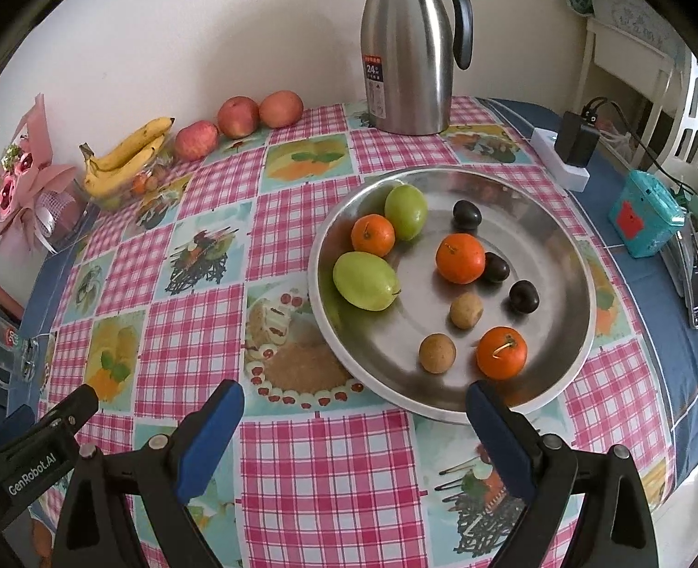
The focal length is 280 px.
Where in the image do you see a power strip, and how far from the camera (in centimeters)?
(572, 175), 25.6 centimeters

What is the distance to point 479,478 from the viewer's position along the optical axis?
0.447 ft

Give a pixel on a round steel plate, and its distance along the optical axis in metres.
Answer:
(561,245), 0.199 metres

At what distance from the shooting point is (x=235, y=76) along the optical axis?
0.37 metres

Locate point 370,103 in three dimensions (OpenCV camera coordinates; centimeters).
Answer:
(3.0, -26.2, 34.9)

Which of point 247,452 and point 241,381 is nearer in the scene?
point 247,452

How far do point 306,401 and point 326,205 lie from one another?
19.6cm

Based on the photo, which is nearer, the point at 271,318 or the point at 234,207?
the point at 271,318

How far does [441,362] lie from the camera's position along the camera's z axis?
17.2 centimetres

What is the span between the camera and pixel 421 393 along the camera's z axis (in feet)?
0.54

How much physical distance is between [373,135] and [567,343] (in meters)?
0.35

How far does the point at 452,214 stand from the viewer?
249mm

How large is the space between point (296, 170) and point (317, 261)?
7.06 inches

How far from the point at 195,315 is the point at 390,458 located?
208mm

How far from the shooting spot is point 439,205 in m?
0.27

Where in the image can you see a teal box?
(644, 218)

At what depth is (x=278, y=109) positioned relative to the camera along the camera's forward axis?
383 mm

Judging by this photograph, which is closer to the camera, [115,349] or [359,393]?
[359,393]

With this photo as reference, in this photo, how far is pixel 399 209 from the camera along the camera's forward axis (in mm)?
231

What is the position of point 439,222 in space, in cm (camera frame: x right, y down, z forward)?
(8.7, -6.0, 25.8)

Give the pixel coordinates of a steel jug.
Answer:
(407, 61)
